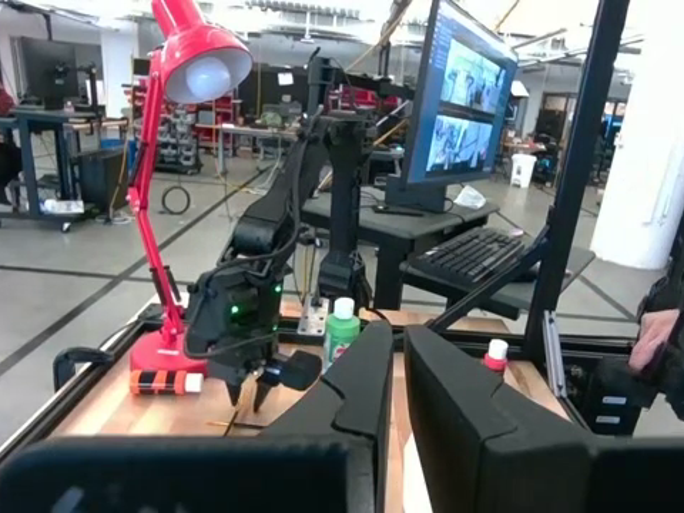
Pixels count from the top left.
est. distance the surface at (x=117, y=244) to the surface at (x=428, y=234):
2.38 meters
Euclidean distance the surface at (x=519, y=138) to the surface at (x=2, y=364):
3.78 meters
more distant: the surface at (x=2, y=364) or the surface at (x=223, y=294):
the surface at (x=2, y=364)
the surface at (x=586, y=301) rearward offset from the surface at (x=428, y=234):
1.69 meters
